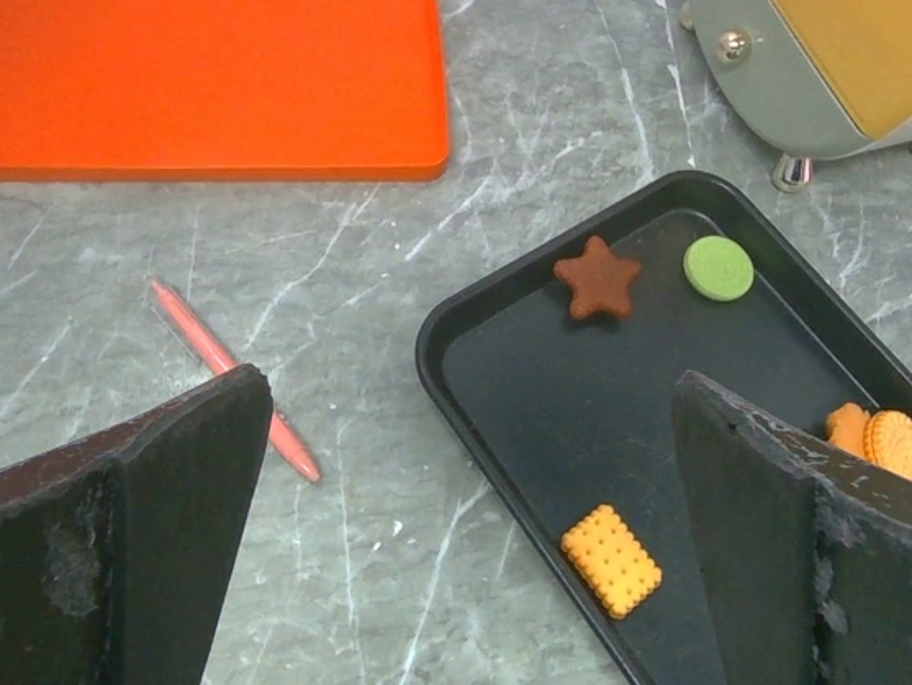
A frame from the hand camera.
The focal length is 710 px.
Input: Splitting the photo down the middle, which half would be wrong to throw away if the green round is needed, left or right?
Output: right
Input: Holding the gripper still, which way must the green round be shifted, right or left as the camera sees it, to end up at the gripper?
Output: left
